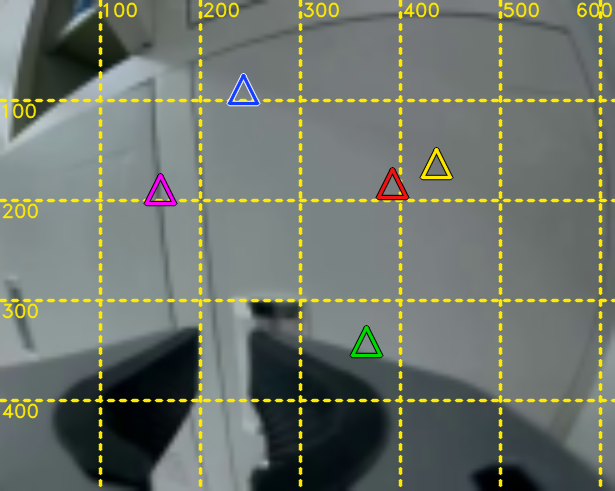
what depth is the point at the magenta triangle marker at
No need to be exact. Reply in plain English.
Relative to the camera, the point at the magenta triangle marker sits at a depth of 122 mm.

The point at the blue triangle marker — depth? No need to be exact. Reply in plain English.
Relative to the camera, the point at the blue triangle marker sits at a depth of 111 mm.

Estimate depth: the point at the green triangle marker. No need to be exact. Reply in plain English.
The point at the green triangle marker appears at a camera distance of 130 mm.

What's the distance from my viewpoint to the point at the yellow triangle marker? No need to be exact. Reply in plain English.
In this image, the depth of the point at the yellow triangle marker is roughly 116 mm.

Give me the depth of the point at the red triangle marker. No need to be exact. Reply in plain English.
Looking through the camera, the point at the red triangle marker is about 118 mm away.

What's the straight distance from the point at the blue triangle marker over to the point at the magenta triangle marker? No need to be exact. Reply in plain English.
Measured in 3D, the distance from the point at the blue triangle marker to the point at the magenta triangle marker is 80 mm.

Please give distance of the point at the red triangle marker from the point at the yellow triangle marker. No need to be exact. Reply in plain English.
The distance of the point at the red triangle marker from the point at the yellow triangle marker is about 25 mm.

